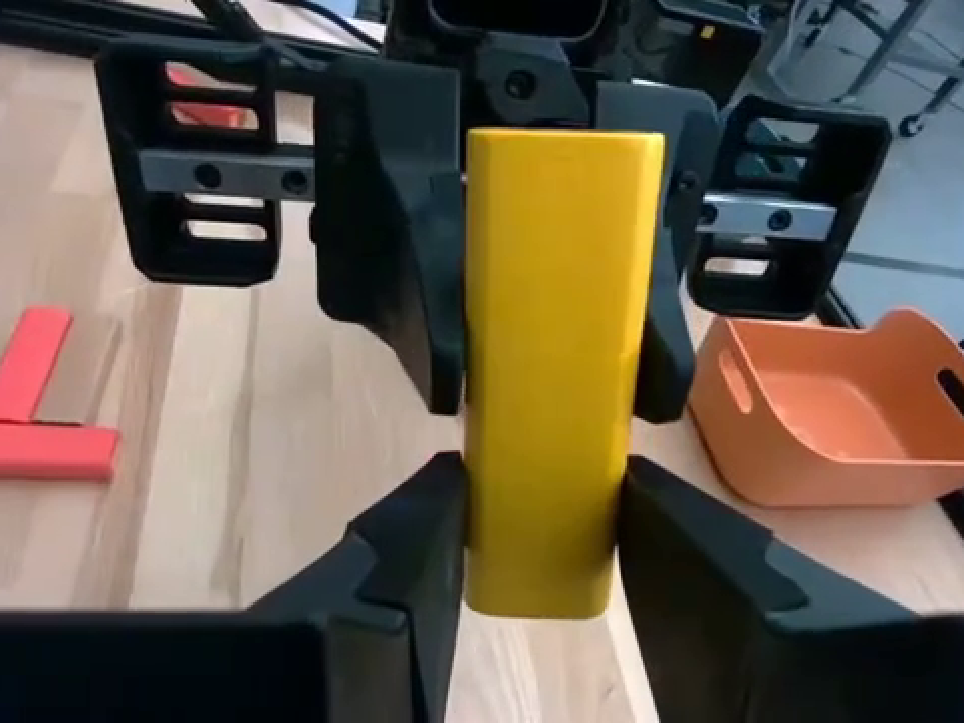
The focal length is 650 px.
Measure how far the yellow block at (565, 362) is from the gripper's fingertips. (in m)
0.027 m
